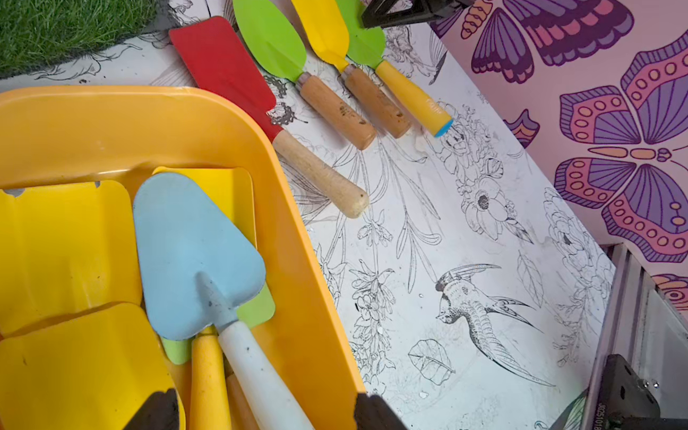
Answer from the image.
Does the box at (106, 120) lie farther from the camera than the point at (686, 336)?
No
